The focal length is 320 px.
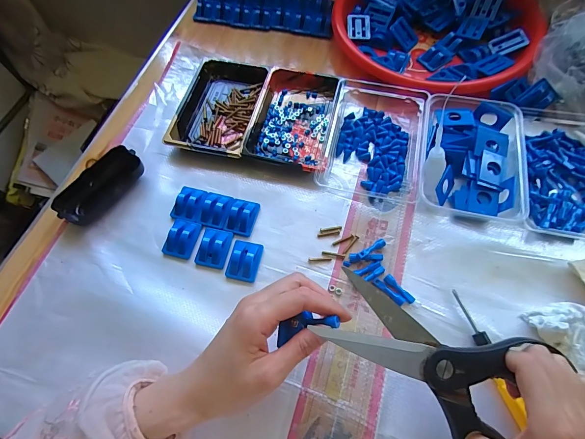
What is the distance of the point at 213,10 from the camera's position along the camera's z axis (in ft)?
1.83

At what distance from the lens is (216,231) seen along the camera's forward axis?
0.38 meters

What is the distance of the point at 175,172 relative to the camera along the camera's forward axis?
422 millimetres

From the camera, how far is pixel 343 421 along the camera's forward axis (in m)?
0.29

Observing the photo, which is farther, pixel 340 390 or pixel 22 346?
pixel 22 346

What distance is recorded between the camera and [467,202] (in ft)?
1.22

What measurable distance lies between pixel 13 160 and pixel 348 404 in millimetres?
1242

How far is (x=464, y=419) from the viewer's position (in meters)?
0.24

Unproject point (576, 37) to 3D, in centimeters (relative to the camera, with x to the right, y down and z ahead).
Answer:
(36.2, -23.2, 40.6)

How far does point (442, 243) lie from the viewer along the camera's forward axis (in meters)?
0.36

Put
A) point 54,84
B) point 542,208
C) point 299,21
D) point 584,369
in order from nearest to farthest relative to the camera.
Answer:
point 584,369, point 542,208, point 299,21, point 54,84

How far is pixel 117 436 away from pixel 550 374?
31.9 centimetres

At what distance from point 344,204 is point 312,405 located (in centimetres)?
22.0

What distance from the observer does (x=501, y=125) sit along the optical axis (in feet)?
1.33

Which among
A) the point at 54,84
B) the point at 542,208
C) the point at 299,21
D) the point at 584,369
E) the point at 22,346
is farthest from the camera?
the point at 54,84

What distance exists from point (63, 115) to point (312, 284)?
1108 millimetres

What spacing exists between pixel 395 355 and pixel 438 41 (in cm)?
48.2

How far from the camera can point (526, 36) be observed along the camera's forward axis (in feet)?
1.53

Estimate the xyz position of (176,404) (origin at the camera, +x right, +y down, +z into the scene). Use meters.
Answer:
(-0.086, 0.139, 0.238)

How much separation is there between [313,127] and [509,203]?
0.26 metres

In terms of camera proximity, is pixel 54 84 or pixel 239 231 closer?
pixel 239 231

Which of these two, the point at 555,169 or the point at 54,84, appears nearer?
the point at 555,169

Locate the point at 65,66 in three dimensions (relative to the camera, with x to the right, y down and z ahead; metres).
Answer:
(-0.725, -0.490, 1.017)
